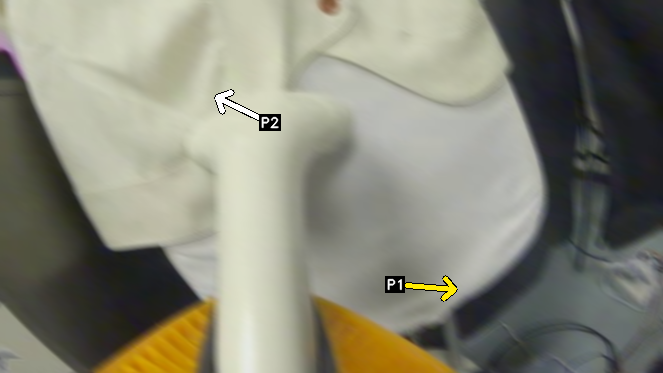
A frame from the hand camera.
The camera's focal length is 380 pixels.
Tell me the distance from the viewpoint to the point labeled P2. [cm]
27.4
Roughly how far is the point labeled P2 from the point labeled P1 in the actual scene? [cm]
30.0
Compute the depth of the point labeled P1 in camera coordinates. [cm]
35.3
